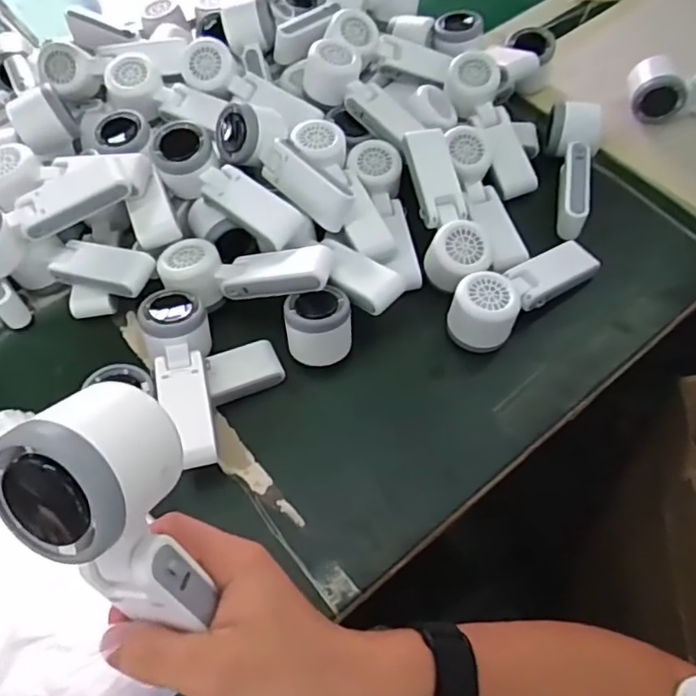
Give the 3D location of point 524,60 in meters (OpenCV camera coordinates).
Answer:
(0.190, -0.310, 0.654)

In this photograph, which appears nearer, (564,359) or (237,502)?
(237,502)

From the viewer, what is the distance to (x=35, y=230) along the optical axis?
0.541m

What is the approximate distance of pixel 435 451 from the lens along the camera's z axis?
528 millimetres

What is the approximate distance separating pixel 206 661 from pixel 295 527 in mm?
224

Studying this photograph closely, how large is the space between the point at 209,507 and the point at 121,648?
226 millimetres

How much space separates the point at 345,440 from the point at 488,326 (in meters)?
0.160

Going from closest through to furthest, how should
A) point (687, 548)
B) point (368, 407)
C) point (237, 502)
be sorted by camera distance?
1. point (237, 502)
2. point (368, 407)
3. point (687, 548)

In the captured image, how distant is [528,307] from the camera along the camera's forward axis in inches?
22.18

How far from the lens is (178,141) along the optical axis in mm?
572

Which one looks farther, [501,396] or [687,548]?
[687,548]

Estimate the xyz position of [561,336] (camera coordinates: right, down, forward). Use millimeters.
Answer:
(201, -11, 570)

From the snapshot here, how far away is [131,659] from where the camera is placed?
268 mm

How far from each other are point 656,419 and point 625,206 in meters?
0.233

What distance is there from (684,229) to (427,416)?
0.347m

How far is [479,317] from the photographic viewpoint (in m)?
0.524

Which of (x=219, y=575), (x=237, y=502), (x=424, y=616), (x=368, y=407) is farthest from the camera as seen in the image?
(x=424, y=616)

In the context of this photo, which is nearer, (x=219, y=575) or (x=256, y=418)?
(x=219, y=575)

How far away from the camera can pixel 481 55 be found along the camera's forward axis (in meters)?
0.654

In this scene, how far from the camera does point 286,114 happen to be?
0.664 metres

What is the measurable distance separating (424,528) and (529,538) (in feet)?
1.094

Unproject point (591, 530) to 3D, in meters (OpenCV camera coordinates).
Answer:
(0.275, 0.206, 0.684)

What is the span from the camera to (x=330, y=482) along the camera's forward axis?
1.700 feet
